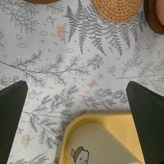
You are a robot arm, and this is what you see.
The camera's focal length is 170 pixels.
- Give me the fingertip distance to the dark coaster located at column 151, row 5. Roughly is fine.
- 20 centimetres
